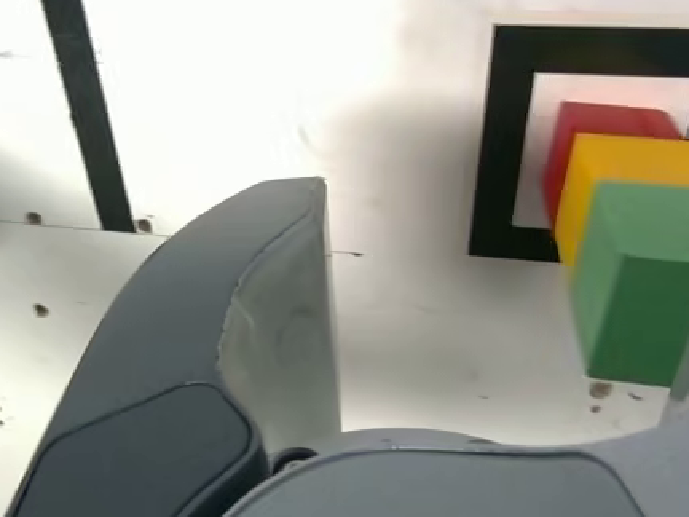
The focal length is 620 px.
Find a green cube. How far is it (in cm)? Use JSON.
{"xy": [657, 241], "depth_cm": 15.5}
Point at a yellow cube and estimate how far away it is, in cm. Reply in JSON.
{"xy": [600, 157], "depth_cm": 19.6}
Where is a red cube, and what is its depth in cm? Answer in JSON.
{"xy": [579, 117], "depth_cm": 23.7}
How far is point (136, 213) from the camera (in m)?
0.319
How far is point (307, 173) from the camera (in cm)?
28.8
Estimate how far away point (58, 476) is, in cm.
6.6
